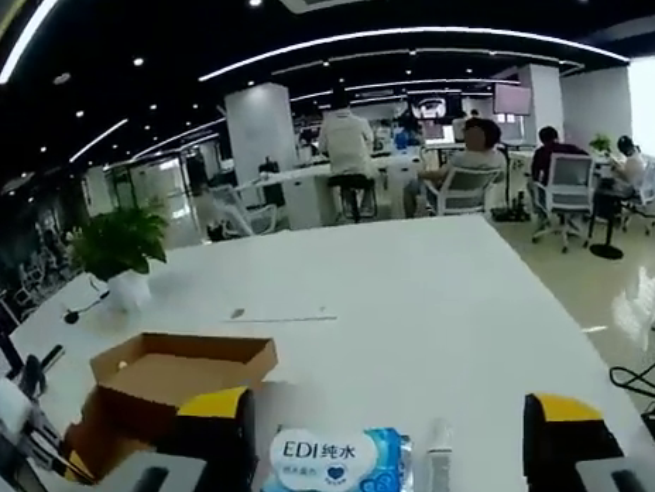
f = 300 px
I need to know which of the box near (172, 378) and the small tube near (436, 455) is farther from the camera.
the box
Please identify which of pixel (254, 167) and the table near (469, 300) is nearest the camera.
the table near (469, 300)
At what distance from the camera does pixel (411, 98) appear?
approx. 3.01 m
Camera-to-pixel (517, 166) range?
approx. 3.04 m
